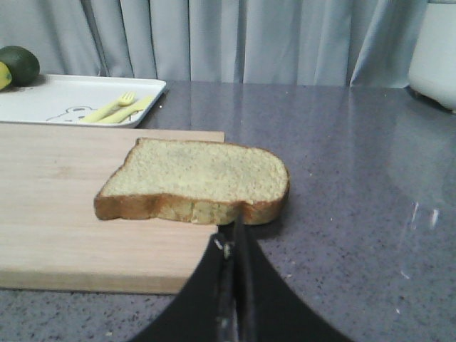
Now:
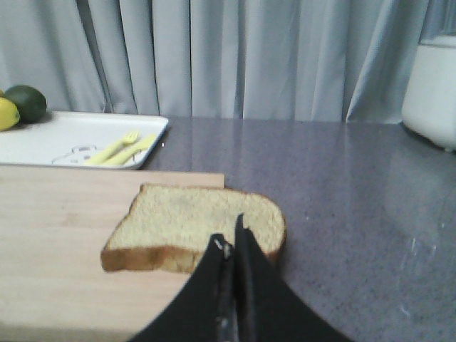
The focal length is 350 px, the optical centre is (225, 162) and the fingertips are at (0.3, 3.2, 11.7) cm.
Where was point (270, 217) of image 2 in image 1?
[273, 169]
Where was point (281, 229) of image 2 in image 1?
[284, 180]
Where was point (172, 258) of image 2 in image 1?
[170, 206]
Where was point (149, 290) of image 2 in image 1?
[146, 236]
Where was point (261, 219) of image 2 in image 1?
[263, 171]
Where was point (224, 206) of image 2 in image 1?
[224, 159]
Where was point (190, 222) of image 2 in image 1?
[188, 173]
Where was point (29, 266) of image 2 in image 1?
[19, 215]
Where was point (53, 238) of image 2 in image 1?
[44, 189]
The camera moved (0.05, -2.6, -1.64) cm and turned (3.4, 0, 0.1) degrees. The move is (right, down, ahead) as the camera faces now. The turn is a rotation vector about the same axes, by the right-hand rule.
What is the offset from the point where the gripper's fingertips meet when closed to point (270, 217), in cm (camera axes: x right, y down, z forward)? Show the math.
Same point in image 1: (273, 169)
Lens distortion: small
Corrected for the turn = (273, 169) rotated by (-3.4, 0, -0.1) degrees = (273, 190)
Disparity in y = 190 − 217 = -27 px
Pixels from centre = 190 − 162 = 28 px
Depth = (focal length × move down − pixels from centre × move ahead) ÷ disparity = (350 × (-2.6) − 28 × (-1.64)) ÷ (-27) = (-910 − (-45.92)) ÷ (-27) = -864.08 ÷ (-27) = 32.0 cm
Right of the camera = (x − centre x) × depth ÷ focal length = (270 − 225) × 32.0 ÷ 350 = 4.1 cm
Down from the camera = (y − centre y) × depth ÷ focal length = (217 − 162) × 32.0 ÷ 350 = 5.0 cm
Offset = (right, down, depth) − fingertips = (4.1, 5.0, 32.0) − (0.3, 3.2, 11.7) = (3.8, 1.8, 20.3) cm
Between the fingers? no
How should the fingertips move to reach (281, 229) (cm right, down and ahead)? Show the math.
Same point in image 1: (284, 180)
Lens distortion: small
Corrected for the turn = (284, 180) rotated by (-3.4, 0, -0.1) degrees = (284, 201)
Disparity in y = 201 − 229 = -28 px
Pixels from centre = 201 − 162 = 39 px
Depth = (focal length × move down − pixels from centre × move ahead) ÷ disparity = (350 × (-2.6) − 39 × (-1.64)) ÷ (-28) = (-910 − (-63.96)) ÷ (-28) = -846.04 ÷ (-28) = 30.2 cm
Right of the camera = (x − centre x) × depth ÷ focal length = (281 − 225) × 30.2 ÷ 350 = 4.8 cm
Down from the camera = (y − centre y) × depth ÷ focal length = (229 − 162) × 30.2 ÷ 350 = 5.8 cm
Offset = (right, down, depth) − fingertips = (4.8, 5.8, 30.2) − (0.3, 3.2, 11.7) = (4.5, 2.6, 18.5) cm
Between the fingers? no
